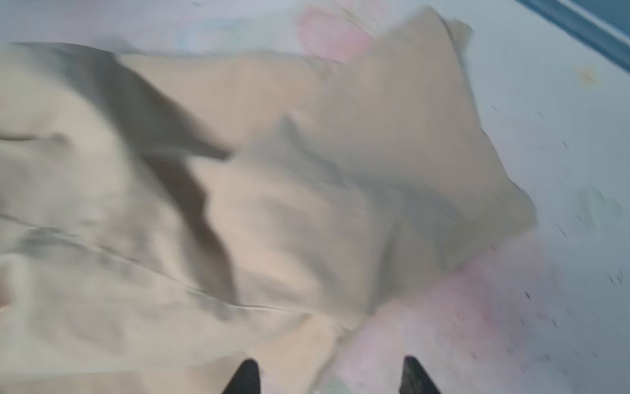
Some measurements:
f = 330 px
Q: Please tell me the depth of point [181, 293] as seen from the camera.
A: about 7.5 in
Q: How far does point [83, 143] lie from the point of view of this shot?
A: about 8.3 in
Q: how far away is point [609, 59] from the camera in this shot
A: about 14.4 in
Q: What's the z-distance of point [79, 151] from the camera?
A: about 8.2 in
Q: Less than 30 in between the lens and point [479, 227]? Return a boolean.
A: true
